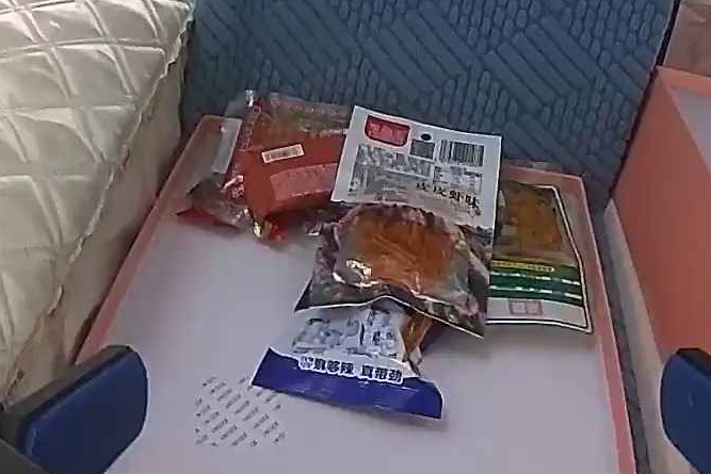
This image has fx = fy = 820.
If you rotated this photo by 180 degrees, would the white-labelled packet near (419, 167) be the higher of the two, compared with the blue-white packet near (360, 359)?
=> no
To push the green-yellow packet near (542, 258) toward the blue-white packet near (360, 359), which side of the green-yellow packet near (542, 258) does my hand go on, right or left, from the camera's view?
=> right
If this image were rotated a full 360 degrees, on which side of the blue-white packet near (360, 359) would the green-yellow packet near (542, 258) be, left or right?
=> right
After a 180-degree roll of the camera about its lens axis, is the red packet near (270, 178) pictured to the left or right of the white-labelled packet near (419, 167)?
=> right
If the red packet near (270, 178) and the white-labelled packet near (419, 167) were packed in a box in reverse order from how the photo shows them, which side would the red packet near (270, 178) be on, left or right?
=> right
